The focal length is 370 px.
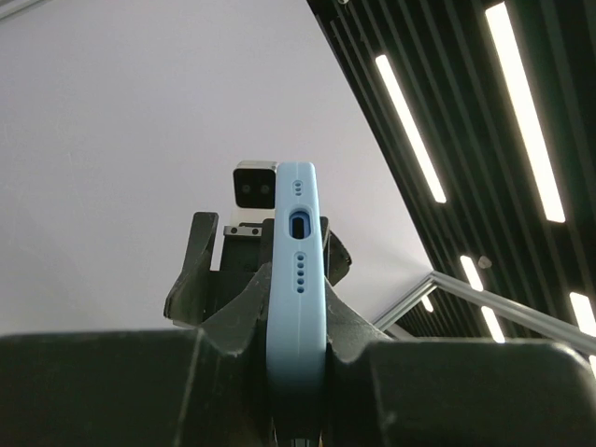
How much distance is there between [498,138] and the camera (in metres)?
1.995

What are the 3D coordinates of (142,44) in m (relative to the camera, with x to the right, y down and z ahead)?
(-0.308, -0.356, 0.719)

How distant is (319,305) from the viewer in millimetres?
74

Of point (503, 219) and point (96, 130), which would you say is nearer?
point (96, 130)

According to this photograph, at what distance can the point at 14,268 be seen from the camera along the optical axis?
70.8cm

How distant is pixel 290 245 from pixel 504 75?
2059mm

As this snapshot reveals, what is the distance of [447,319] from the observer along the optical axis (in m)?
3.485

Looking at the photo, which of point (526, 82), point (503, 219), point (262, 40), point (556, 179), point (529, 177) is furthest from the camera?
point (503, 219)

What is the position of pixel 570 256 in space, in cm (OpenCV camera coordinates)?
(160.2, 19.2, 211.2)

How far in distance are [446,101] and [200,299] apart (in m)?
2.233

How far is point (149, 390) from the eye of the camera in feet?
0.111

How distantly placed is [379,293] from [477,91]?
57.66 inches

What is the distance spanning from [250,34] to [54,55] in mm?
379

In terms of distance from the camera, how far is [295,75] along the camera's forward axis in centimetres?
82.5

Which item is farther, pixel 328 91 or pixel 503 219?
pixel 503 219

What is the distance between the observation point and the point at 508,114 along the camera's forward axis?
186.5cm

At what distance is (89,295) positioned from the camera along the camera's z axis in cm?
76.5

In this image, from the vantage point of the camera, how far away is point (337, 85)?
86.1 cm

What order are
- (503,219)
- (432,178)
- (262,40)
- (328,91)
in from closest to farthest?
(262,40)
(328,91)
(503,219)
(432,178)

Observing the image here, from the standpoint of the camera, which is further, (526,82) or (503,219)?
(503,219)

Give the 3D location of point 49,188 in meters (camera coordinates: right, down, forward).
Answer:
(-0.487, -0.068, 0.710)

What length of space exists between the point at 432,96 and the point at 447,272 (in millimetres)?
1761

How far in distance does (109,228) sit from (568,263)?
2.438 meters
